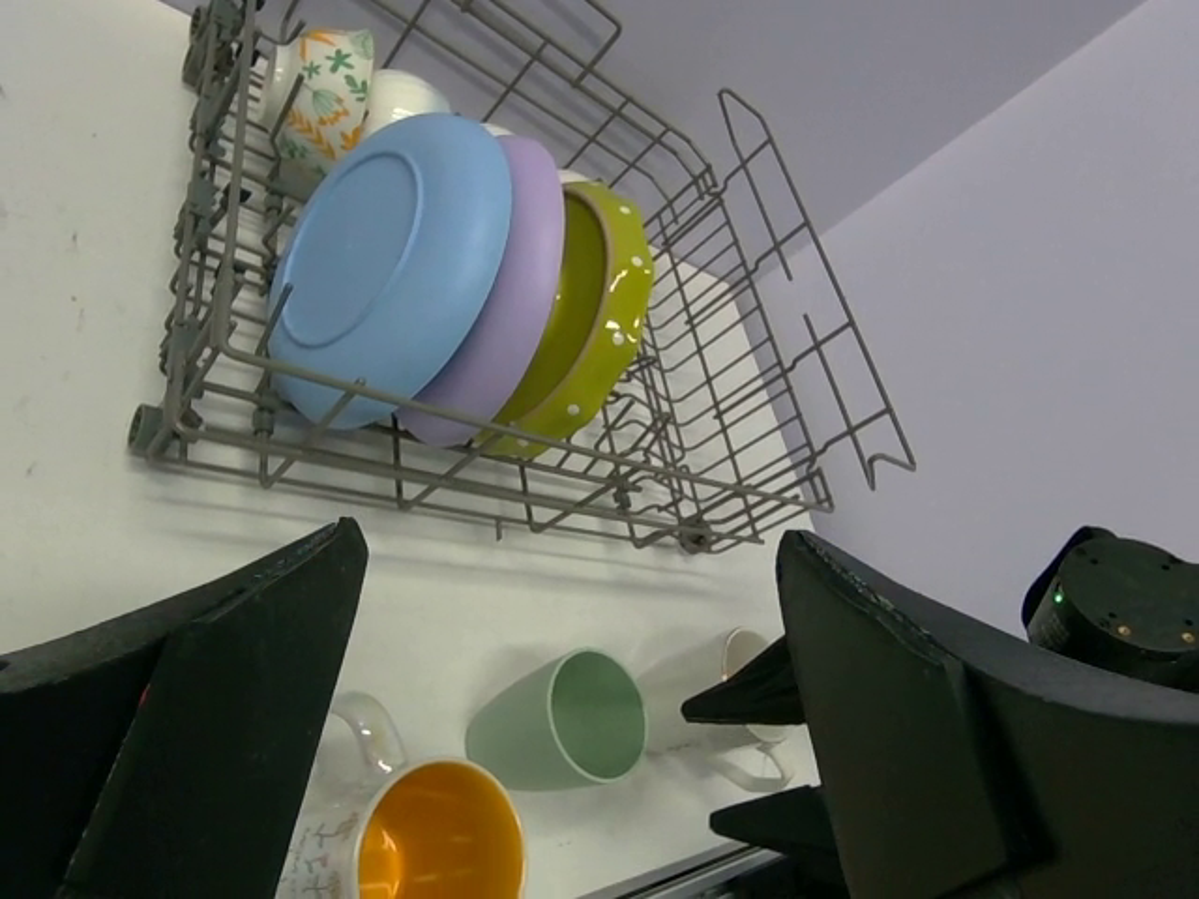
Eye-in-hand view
- the pale green cup_width (cm): 6.8
- Distance (the glossy yellow-green plate near [589, 345], the pale green cup near [559, 753]) (cm): 23.1
- object length the pale green cup (cm): 11.5
- distance camera to the blue plate near [388, 266] (cm): 38.0
